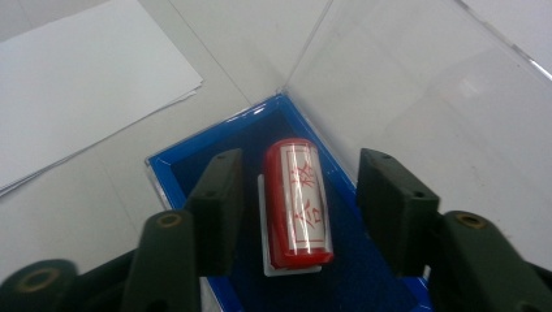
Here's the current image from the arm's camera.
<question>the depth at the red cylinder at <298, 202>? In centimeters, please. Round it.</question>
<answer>Roughly 10 cm.</answer>
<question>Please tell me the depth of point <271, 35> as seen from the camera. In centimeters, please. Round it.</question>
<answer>Estimated at 20 cm.</answer>
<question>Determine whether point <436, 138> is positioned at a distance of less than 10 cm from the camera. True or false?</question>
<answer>false</answer>
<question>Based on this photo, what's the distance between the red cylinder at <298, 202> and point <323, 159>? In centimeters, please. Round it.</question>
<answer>I'd say 5 cm.</answer>
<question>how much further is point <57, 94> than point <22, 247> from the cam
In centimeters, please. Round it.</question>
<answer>Just about 4 cm.</answer>
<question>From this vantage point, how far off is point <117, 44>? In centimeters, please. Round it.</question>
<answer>Approximately 19 cm.</answer>
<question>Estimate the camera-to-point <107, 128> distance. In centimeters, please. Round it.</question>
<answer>The depth is 17 cm.</answer>
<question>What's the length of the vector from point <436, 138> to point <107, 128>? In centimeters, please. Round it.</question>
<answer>Around 20 cm.</answer>
